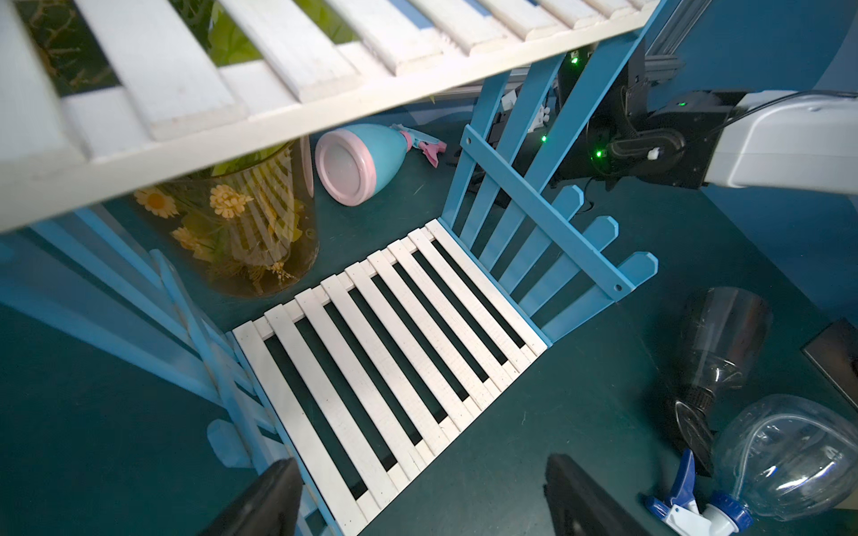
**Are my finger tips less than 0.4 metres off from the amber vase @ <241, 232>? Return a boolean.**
True

